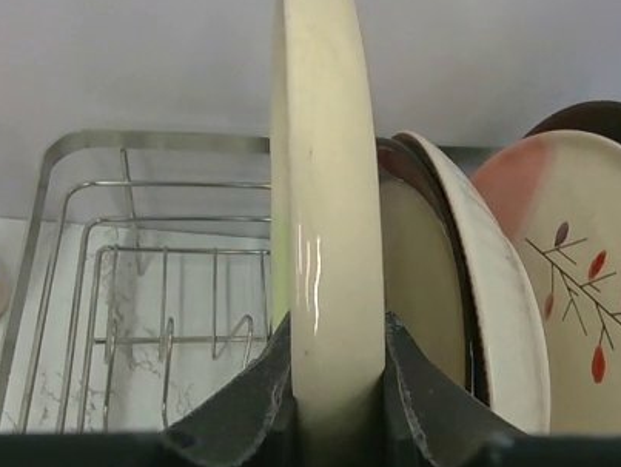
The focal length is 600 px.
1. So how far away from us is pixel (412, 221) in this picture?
About 0.219 metres.
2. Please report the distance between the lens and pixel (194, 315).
About 0.392 metres.
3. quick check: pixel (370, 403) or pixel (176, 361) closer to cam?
Pixel (370, 403).
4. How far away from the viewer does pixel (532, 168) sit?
About 0.289 metres.
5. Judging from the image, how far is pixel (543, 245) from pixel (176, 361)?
About 0.226 metres.
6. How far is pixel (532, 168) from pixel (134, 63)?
About 0.203 metres.
